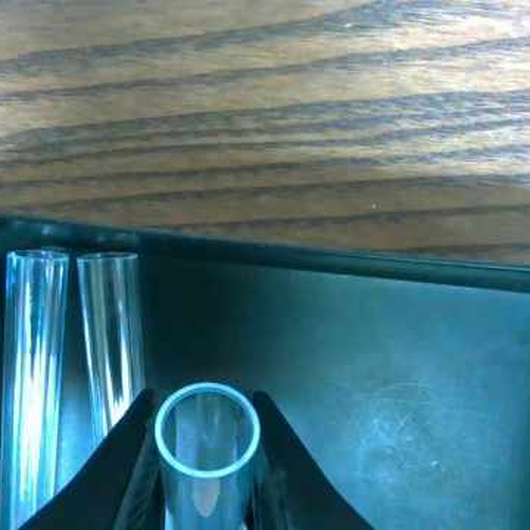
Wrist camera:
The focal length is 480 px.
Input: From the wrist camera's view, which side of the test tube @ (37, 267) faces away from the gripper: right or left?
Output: left
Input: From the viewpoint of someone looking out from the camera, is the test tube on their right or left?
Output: left
